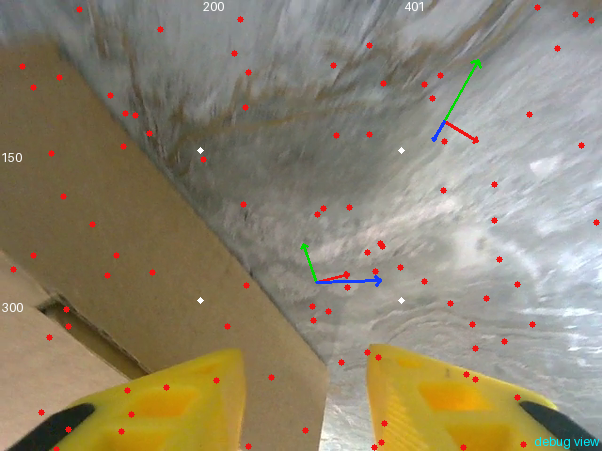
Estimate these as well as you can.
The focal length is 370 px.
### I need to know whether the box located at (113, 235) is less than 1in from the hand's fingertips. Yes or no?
no

